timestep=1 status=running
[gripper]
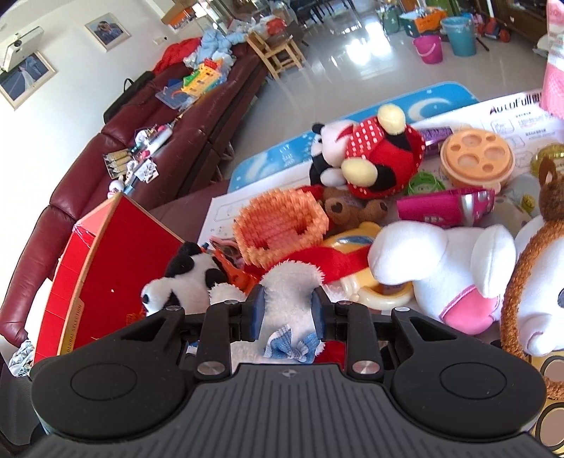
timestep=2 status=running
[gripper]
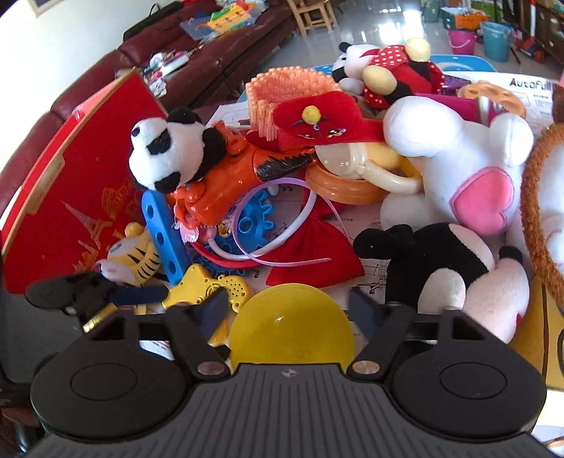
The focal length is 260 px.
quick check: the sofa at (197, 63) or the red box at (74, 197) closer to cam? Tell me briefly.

I'd say the red box.

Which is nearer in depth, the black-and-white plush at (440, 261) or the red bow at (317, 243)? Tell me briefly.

The black-and-white plush sits closer.

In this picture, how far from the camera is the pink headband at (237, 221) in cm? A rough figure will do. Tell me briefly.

Its depth is about 28 cm.

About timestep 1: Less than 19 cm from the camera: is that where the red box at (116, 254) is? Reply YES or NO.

NO

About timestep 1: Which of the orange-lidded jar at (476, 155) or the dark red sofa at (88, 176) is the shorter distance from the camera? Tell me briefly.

Pretty sure it's the orange-lidded jar.

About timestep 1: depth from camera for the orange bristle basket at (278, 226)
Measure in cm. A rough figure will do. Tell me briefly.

About 29 cm.

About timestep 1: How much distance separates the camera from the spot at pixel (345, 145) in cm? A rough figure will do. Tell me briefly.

34 cm, roughly.

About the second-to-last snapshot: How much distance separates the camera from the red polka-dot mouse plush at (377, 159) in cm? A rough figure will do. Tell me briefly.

It's about 31 cm away.

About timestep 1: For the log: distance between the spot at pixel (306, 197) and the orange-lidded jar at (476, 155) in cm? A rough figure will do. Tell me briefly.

Just about 22 cm.

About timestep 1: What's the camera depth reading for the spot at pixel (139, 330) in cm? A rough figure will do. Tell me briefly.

It's about 7 cm away.

